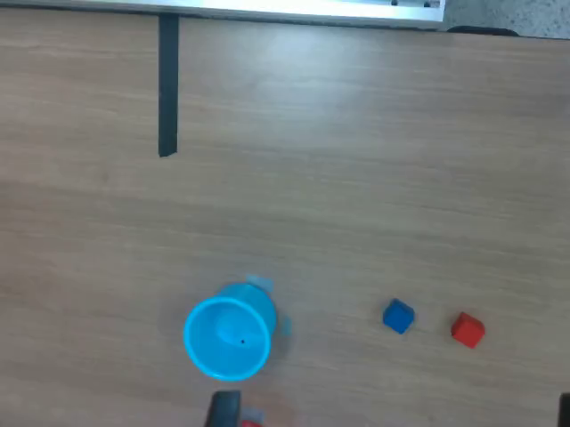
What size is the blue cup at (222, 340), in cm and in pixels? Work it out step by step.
True size ≈ 11.0 cm
Edge pixels: (191, 360), (275, 309)
Apparent size = √((275 − 191)² + (360 − 309)²) = 98 px
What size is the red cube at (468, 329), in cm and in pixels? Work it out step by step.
True size ≈ 3.2 cm
Edge pixels: (460, 342), (476, 318)
Apparent size = √((476 − 460)² + (342 − 318)²) = 29 px
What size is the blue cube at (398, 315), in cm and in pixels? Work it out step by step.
True size ≈ 3.2 cm
Edge pixels: (386, 307), (410, 324)
Apparent size = √((410 − 386)² + (324 − 307)²) = 29 px
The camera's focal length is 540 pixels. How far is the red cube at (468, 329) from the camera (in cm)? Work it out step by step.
Distance = focal length × true size ÷ apparent size = 540 × 3.2 ÷ 29 = 59.6 cm
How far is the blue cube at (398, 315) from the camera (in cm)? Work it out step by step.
Distance = focal length × true size ÷ apparent size = 540 × 3.2 ÷ 29 = 59.6 cm
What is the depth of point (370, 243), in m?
0.622
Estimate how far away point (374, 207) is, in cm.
61.2
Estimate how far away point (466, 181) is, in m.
0.587
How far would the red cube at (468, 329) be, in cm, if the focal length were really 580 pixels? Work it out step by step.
Distance = focal length × true size ÷ apparent size = 580 × 3.2 ÷ 29 = 64.0 cm
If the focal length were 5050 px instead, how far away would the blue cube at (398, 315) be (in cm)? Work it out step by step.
Distance = focal length × true size ÷ apparent size = 5050 × 3.2 ÷ 29 = 557.2 cm
